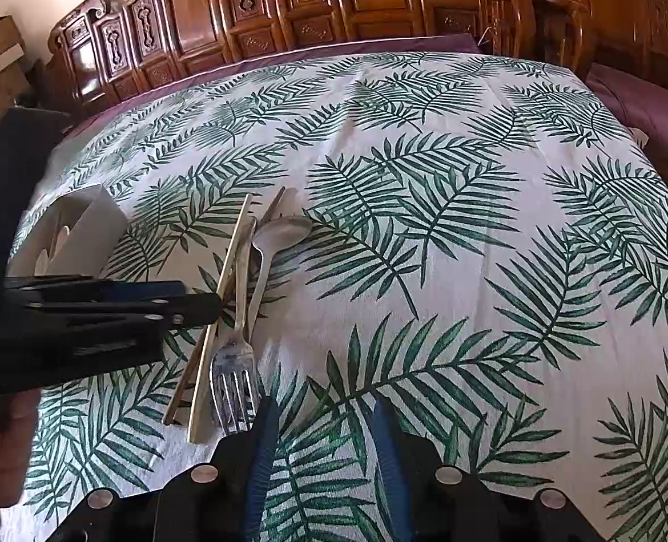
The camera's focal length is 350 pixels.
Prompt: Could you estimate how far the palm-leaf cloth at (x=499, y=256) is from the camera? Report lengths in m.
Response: That's 0.21 meters.

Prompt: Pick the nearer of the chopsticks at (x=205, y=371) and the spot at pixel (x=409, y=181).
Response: The closer one is the chopsticks at (x=205, y=371).

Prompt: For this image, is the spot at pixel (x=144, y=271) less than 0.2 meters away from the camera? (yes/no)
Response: no

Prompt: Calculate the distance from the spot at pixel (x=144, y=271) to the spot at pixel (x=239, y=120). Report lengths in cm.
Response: roughly 26 centimeters

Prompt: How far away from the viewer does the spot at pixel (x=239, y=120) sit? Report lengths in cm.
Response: 43 centimeters or so.

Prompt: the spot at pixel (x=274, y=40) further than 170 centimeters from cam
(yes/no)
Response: no

